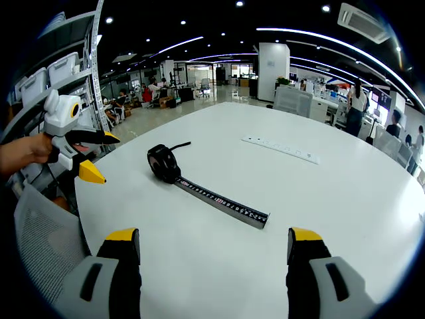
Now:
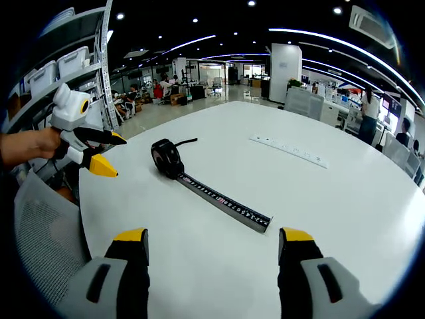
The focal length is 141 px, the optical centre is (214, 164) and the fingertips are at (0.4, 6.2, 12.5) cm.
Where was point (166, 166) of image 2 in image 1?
[163, 171]
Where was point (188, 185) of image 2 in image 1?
[186, 188]
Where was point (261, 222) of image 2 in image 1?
[260, 219]
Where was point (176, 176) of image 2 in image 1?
[174, 180]
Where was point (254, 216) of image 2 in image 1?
[252, 213]
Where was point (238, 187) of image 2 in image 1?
[234, 187]
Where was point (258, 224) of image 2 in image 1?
[257, 221]
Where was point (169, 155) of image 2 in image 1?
[165, 161]
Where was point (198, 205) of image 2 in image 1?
[196, 207]
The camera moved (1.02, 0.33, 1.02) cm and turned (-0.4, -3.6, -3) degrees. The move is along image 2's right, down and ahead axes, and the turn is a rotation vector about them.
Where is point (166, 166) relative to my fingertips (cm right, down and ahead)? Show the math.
Match in image 1: (163, 171)
Lens distortion: small
Without the rotation = (163, 171) rotated by (0.4, 3.6, 3) degrees = (173, 167)
Disparity in x = 173 - 166 = 7 px, too small to triangulate
Depth by eye ≈ 31.0 cm
Right of the camera ≈ -11.2 cm
Down from the camera ≈ 0.5 cm
From the fingertips = (right, down, depth) - fingertips = (-11.2, 0.5, 31.0) - (0.4, 6.2, 12.5) = (-11.6, -5.7, 18.5) cm
Between the fingers? no
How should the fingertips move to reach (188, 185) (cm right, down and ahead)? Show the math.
Match in image 1: (186, 188)
Lens distortion: small
Without the rotation = (186, 188) rotated by (0.4, 3.6, 3) degrees = (194, 185)
Disparity in x = 194 - 188 = 6 px, too small to triangulate
Depth by eye ≈ 30.4 cm
Right of the camera ≈ -5.9 cm
Down from the camera ≈ 4.6 cm
From the fingertips = (right, down, depth) - fingertips = (-5.9, 4.6, 30.4) - (0.4, 6.2, 12.5) = (-6.3, -1.6, 17.9) cm
Between the fingers? no
